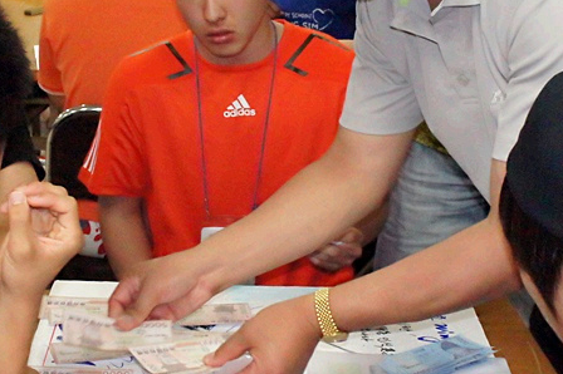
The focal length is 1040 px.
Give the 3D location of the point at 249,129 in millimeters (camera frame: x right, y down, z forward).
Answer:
(-70, -123, 2242)

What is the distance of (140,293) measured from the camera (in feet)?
5.70

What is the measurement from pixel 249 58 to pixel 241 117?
135mm

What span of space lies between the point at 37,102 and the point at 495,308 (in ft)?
8.81

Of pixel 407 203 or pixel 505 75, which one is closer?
pixel 505 75

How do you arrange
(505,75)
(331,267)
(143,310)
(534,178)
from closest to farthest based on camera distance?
1. (534,178)
2. (505,75)
3. (143,310)
4. (331,267)

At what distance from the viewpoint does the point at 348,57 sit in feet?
7.62

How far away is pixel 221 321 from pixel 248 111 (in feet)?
2.03

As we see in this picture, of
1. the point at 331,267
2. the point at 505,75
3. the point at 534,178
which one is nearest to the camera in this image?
the point at 534,178

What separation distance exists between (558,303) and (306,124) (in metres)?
1.21

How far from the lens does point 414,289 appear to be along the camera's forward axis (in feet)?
5.12

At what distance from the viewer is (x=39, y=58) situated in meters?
3.18

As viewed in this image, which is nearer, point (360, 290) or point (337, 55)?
point (360, 290)

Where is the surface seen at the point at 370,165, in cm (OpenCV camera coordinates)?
(16, -4, 186)

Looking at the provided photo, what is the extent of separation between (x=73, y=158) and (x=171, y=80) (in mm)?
366

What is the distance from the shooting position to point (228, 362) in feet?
5.00

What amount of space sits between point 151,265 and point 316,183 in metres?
0.34

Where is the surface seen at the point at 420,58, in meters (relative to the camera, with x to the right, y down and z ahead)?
(0.22, -0.20, 1.64)

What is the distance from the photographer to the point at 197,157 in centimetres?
224

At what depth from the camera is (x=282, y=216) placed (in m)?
1.85

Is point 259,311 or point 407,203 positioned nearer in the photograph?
point 259,311

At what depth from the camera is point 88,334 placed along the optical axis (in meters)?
1.70

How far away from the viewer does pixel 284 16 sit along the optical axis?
299 cm
